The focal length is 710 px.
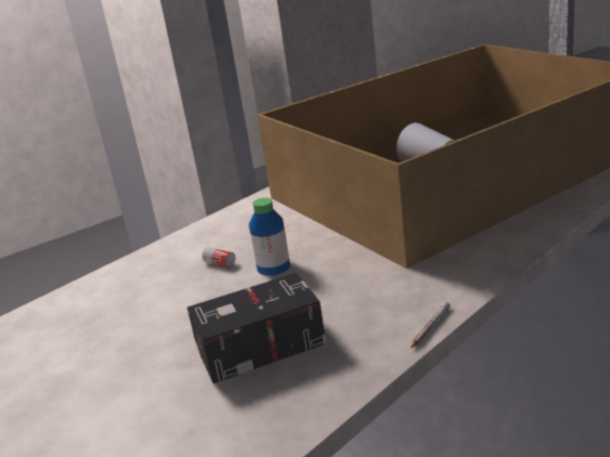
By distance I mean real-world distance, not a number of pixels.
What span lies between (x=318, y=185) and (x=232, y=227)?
0.18 metres

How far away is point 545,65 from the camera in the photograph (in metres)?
1.45

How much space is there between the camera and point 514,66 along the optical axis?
1.52 m

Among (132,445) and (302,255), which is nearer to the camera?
(132,445)

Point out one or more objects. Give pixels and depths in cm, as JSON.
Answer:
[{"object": "bottle", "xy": [269, 238], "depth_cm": 108.1}, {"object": "pencil", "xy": [430, 324], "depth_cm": 91.9}, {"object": "box", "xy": [256, 326], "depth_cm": 87.7}, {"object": "battery", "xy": [218, 257], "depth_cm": 114.5}]

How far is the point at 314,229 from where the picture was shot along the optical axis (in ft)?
4.06

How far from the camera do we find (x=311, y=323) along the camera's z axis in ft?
2.97

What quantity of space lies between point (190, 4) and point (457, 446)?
4.988 ft

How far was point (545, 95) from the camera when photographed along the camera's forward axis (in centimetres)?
147.8

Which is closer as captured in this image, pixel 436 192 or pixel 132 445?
pixel 132 445

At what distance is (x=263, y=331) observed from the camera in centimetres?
88.5

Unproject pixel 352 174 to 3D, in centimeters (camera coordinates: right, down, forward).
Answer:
(7.5, -8.4, 110.6)

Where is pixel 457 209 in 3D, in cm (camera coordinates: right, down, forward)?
(23.9, -3.0, 109.6)

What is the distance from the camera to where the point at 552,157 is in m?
1.19

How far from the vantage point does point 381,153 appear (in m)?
1.50

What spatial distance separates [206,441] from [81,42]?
83.91 inches

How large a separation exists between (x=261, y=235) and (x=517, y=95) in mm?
771

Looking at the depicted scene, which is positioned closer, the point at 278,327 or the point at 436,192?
the point at 278,327
